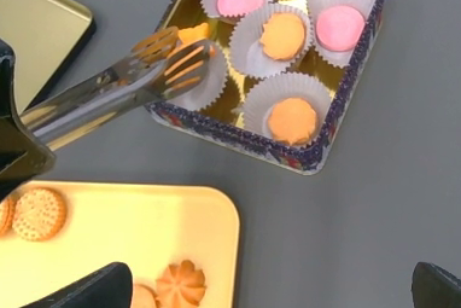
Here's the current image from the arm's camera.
the open tin at (261, 149) lateral position vs fingertips: left by 12mm
forward fingertip travel left to the open tin at (261, 149): 201mm
